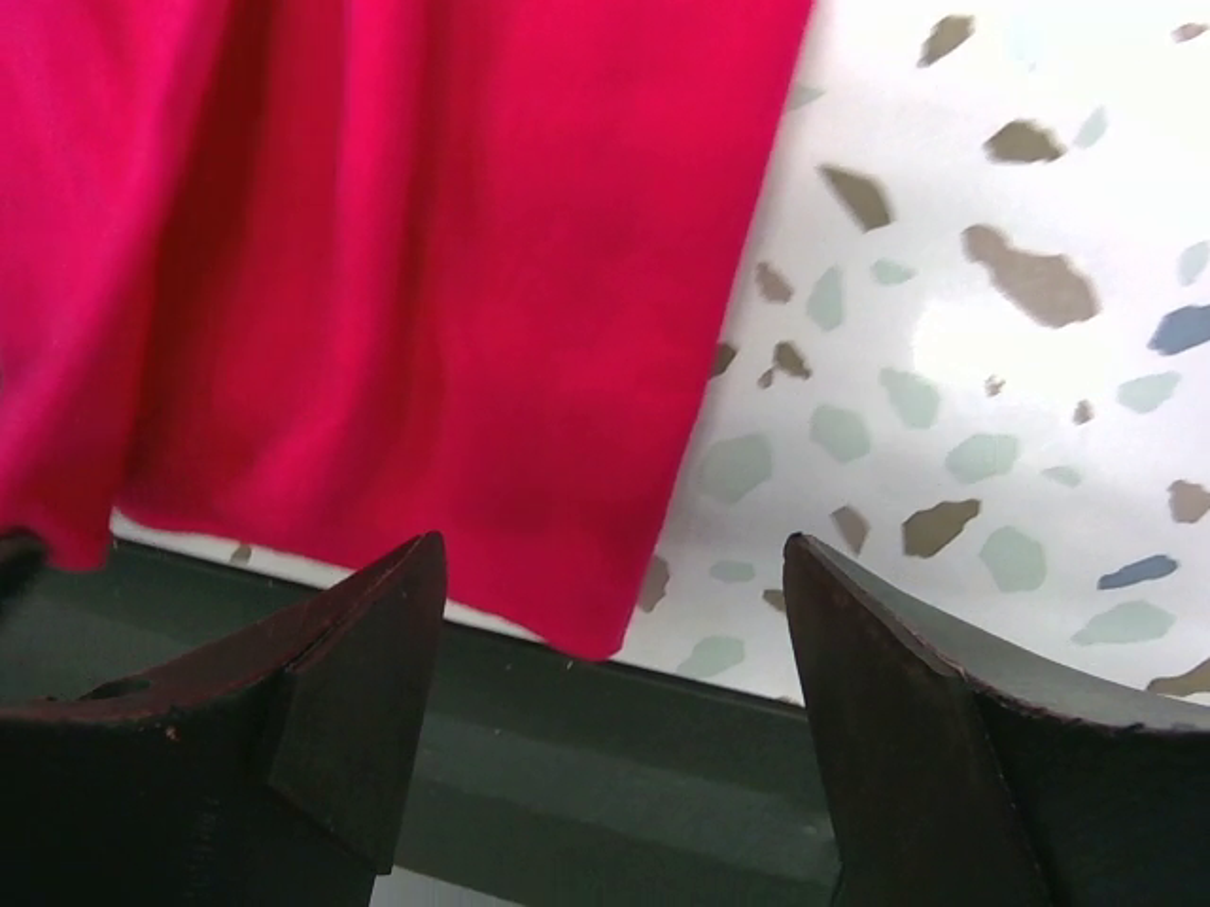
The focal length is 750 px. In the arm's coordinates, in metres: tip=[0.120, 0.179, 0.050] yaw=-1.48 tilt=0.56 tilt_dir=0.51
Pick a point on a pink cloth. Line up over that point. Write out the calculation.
Pink cloth: at (367, 273)
Where the gripper would land: (653, 482)
Gap right in the picture ≈ -0.062 m
Gap up in the picture ≈ 0.051 m
Picture right, in the arm's axes = (cos(yaw), sin(yaw)) = (cos(-1.48), sin(-1.48)) = (0.091, -0.996)
Picture up, in the arm's axes = (-sin(yaw), cos(yaw)) = (0.996, 0.091)
Move = gap right × picture right + gap up × picture up = -0.062 × (0.091, -0.996) + 0.051 × (0.996, 0.091) = (0.045, 0.066) m
Goal = tip + move = (0.120, 0.179) + (0.045, 0.066) = (0.165, 0.245) m
Length of the move = √(0.045² + 0.066²) = 0.080 m
Lined up to begin with (within 0.02 m)? 0.080 ≥ 0.02, so no
